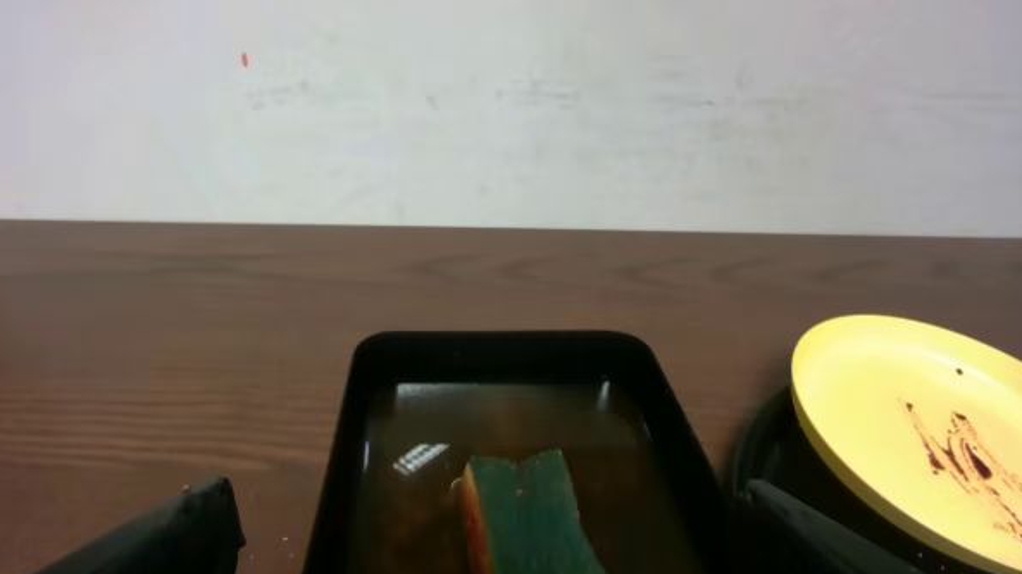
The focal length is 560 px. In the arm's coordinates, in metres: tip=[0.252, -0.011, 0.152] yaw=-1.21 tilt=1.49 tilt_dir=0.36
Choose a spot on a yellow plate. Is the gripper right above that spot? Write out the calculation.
Yellow plate: at (921, 440)
Where the gripper would land: below the picture
Error right in the picture ≈ 0.262 m
Error up in the picture ≈ 0.178 m
Picture right, in the arm's axes = (cos(yaw), sin(yaw)) = (cos(-1.21), sin(-1.21)) = (0.353, -0.936)
Picture up, in the arm's axes = (-sin(yaw), cos(yaw)) = (0.936, 0.353)
Move = error right * picture right + error up * picture up = 0.262 * (0.353, -0.936) + 0.178 * (0.936, 0.353) = (0.259, -0.182) m
Goal = tip + move = (0.252, -0.011) + (0.259, -0.182) = (0.511, -0.193) m
Distance to move = sqrt(0.259^2 + (-0.182)^2) = 0.317 m
Lined up (within 0.02 m)? 0.317 >= 0.02, so no
